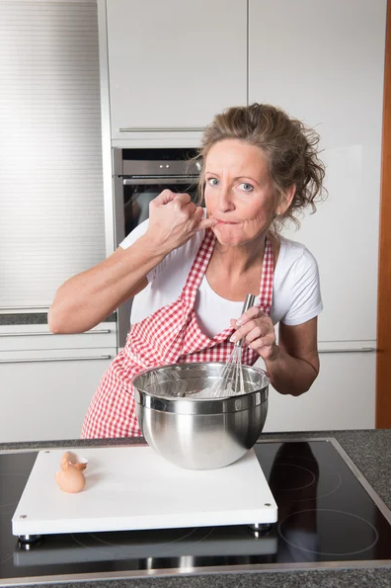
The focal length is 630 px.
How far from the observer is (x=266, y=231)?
1.38m

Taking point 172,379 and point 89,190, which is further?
point 89,190

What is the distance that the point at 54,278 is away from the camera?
2530 millimetres

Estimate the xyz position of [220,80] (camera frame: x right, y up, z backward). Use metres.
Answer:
(0.10, 0.81, -2.41)

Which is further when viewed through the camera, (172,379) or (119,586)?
(172,379)

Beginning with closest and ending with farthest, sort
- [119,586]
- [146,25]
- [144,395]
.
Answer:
1. [119,586]
2. [144,395]
3. [146,25]

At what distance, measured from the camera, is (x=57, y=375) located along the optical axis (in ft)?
8.12

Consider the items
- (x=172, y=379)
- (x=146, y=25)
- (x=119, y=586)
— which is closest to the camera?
(x=119, y=586)

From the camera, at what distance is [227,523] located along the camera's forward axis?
2.75 ft

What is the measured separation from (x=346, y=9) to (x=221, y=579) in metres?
2.24

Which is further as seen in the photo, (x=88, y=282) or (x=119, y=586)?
(x=88, y=282)

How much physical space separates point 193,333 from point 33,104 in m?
1.52

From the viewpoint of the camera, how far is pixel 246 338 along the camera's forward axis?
1128 millimetres

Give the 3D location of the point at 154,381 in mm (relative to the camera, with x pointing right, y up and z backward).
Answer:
(-71, -151, -1092)

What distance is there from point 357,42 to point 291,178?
1363 millimetres

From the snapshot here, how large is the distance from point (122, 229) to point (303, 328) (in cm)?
117

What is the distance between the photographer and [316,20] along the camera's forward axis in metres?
2.39

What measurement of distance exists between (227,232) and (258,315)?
0.21 metres

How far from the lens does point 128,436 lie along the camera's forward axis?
4.37ft

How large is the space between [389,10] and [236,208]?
1605mm

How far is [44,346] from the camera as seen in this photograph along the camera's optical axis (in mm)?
2456

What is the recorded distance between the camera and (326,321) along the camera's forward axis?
253cm

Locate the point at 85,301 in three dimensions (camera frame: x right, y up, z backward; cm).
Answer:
(-22, -2, -124)
